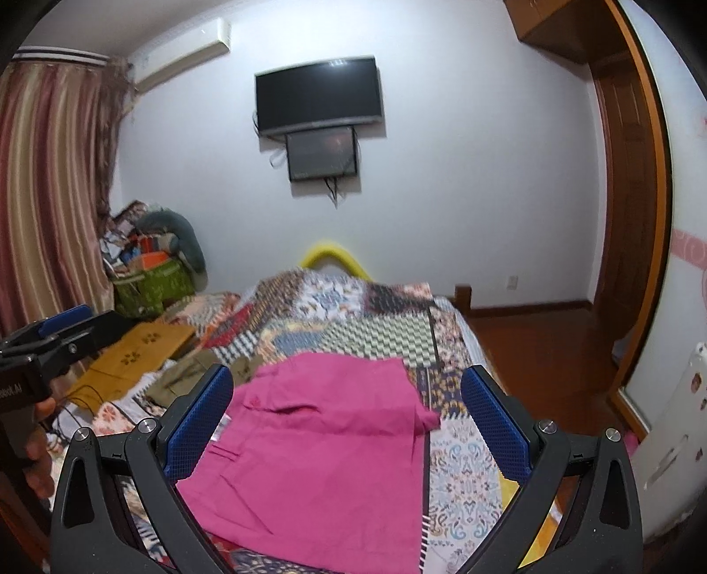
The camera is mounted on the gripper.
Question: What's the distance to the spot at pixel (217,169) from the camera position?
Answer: 1.52 metres.

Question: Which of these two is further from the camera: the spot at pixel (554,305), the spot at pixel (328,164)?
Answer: The spot at pixel (554,305).

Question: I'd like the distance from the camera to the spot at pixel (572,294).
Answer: 1.63 metres.

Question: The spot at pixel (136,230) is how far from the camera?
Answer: 1.49 metres.

